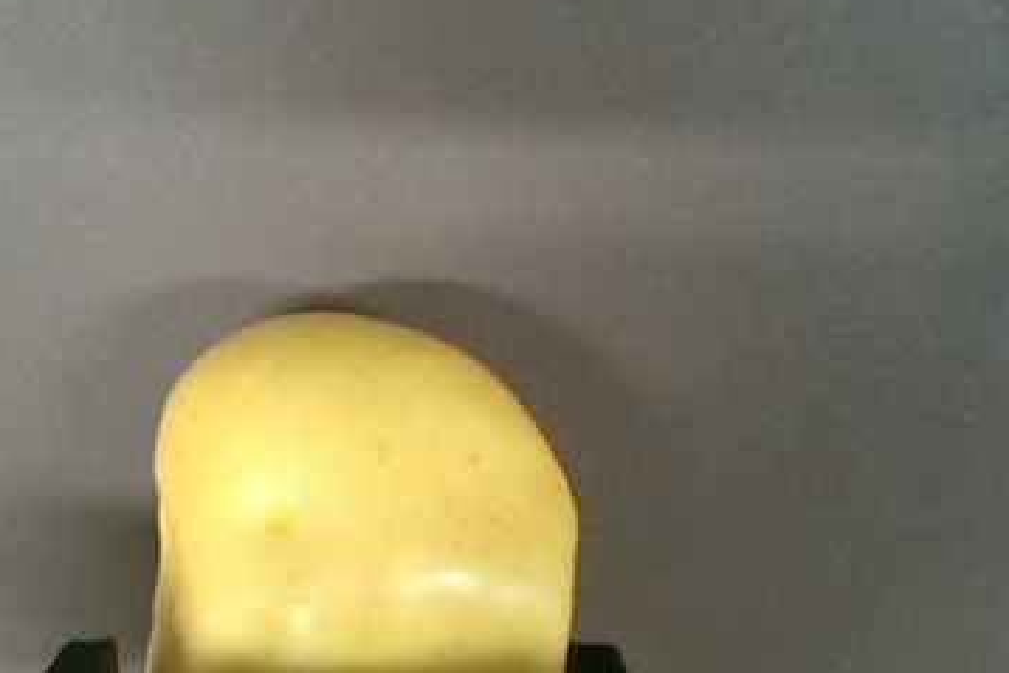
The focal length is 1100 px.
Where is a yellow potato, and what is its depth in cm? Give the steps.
Position in the image: (364, 584)
Endpoints: (154, 633), (565, 649)
Span in the image = √((565 - 154)² + (649 - 633)²) = 411 px
Real span ≈ 5.1 cm
Depth = focal length · real span / span in the image = 1100 · 5.1 / 411 = 13.6 cm
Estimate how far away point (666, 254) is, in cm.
14.7
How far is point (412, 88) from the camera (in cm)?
14.0
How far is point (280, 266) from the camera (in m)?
0.149
